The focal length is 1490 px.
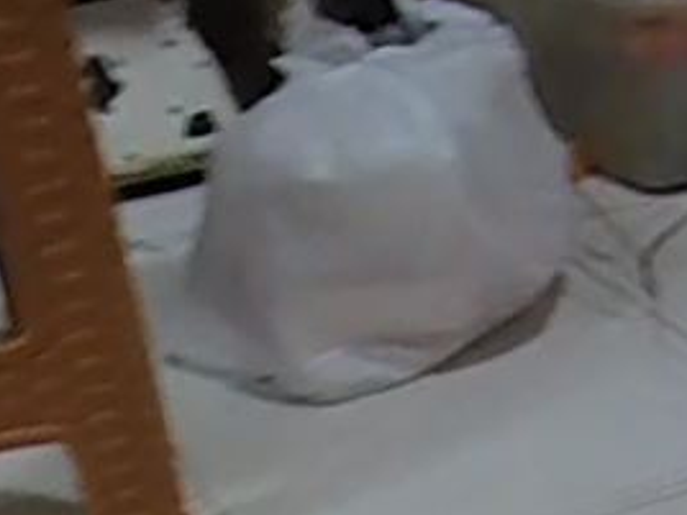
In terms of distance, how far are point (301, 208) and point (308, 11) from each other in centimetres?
14.9

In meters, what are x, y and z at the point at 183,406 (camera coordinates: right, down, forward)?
(-0.109, 0.101, 1.006)

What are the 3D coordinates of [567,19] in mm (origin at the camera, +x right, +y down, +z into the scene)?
(196, -208, 1325)

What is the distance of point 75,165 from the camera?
76.0 centimetres

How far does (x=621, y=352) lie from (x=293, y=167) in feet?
0.893

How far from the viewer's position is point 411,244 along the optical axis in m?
0.986

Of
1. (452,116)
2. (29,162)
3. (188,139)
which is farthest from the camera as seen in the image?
(188,139)

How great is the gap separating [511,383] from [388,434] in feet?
0.336

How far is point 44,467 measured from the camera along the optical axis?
0.904 meters

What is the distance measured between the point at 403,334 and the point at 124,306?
25.4 centimetres

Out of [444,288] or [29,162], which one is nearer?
[29,162]

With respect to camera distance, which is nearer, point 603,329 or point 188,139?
point 603,329

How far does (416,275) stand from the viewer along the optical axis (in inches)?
39.18

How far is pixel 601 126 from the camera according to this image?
4.592 feet

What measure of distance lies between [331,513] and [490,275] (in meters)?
0.201

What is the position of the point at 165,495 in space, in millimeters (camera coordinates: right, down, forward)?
(-103, 138, 855)

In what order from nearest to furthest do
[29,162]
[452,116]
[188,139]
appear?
[29,162]
[452,116]
[188,139]

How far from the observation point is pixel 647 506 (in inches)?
34.19

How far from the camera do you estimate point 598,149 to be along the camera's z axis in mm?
1426

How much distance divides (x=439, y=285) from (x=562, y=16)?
1.384 ft

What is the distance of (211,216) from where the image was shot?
1.029 metres

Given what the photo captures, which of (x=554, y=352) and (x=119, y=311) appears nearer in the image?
(x=119, y=311)

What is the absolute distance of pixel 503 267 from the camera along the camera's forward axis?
3.363ft
